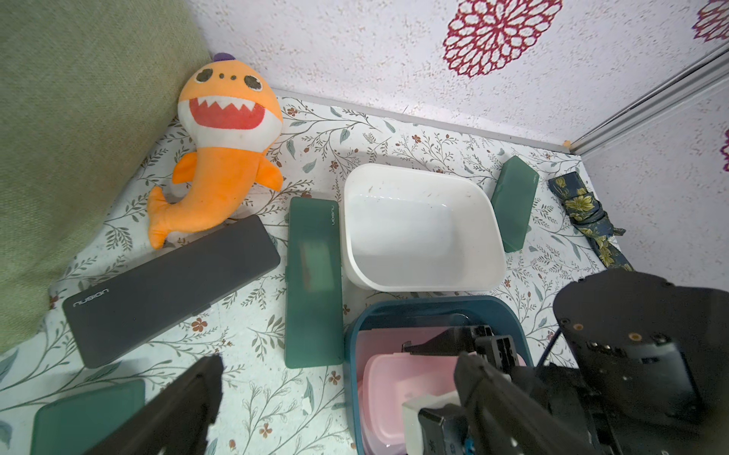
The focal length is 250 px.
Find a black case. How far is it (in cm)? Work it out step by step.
Position in the image: (122, 311)
Opposite edges: (157, 257), (185, 319)
Apparent size = √((185 - 157)² + (319 - 257)²) = 68 px
True size ≈ 6.8 cm
Depth = focal length × true size / apparent size = 250 × 6.8 / 68 = 25.0 cm
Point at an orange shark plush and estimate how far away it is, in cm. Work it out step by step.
Position in the image: (229, 109)
Opposite edges: (203, 230), (252, 70)
Apparent size = √((252 - 203)² + (230 - 70)²) = 167 px
True size ≈ 18.8 cm
Depth = focal length × true size / apparent size = 250 × 18.8 / 167 = 28.1 cm
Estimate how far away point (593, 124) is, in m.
0.589
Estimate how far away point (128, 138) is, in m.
0.259
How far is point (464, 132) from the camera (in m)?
0.538
